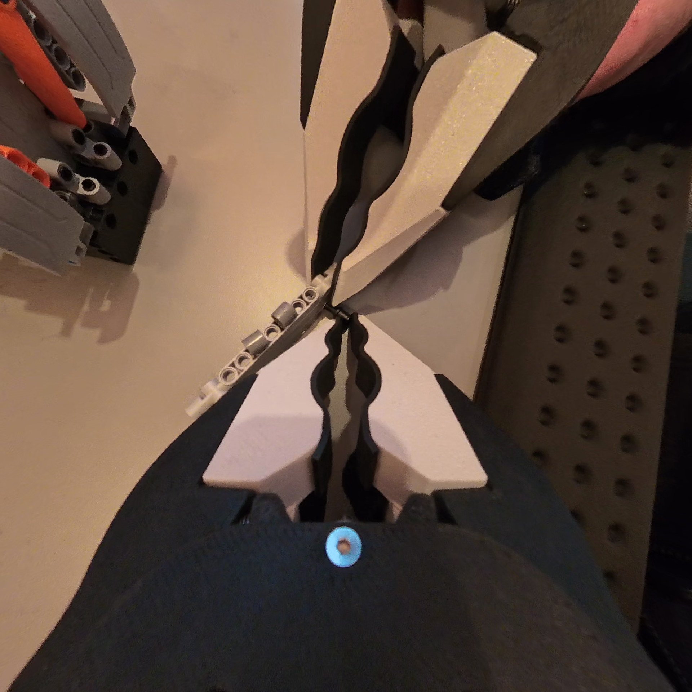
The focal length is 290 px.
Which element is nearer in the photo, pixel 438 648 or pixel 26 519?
pixel 438 648

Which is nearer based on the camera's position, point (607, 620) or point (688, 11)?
point (607, 620)

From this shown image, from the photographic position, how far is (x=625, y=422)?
0.147 metres

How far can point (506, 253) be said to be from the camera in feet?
0.578

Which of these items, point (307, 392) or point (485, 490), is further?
point (307, 392)

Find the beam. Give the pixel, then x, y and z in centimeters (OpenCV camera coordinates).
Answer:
(246, 360), at (-4.4, 0.6, 12.9)

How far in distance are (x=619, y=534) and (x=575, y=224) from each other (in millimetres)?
158

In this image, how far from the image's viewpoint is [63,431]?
0.132 m

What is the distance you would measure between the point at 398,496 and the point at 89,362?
0.153m

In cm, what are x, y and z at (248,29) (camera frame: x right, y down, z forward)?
(-5.7, -18.6, 17.1)

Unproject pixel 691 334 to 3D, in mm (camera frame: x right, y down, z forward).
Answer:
(228, -8, 192)

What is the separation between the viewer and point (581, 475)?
14.1 cm

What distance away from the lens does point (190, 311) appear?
0.147m

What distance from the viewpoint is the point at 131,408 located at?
0.137m

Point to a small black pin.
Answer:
(338, 311)

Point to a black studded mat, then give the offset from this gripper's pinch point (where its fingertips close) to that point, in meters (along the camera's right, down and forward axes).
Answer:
[599,337], offset (0.133, 0.011, 0.001)

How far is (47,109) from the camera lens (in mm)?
107

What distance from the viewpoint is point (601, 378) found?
149 millimetres

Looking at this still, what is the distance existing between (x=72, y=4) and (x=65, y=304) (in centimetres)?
11.1

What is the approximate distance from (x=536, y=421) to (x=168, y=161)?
0.758 ft
